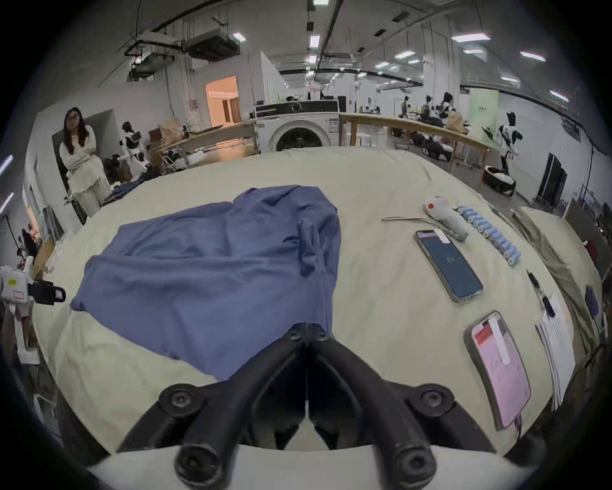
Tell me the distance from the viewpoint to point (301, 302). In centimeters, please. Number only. 17.9
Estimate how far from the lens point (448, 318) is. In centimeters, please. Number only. 16.8
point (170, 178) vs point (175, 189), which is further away point (170, 178)
